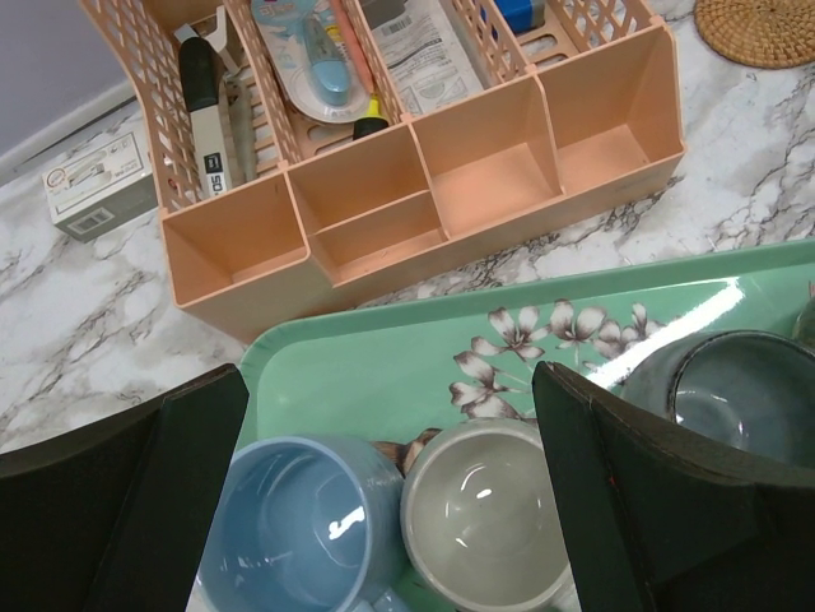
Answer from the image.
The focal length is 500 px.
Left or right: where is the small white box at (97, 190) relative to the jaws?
left
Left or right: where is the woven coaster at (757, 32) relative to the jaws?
right
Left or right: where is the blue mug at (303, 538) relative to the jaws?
left
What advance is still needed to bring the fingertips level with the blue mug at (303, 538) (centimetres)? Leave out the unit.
1.0
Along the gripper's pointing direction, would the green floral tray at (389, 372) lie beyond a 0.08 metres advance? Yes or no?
Yes
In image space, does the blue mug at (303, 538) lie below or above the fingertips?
Below
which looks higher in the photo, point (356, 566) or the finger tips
The finger tips
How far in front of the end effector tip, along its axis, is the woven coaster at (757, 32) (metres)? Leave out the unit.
0.322
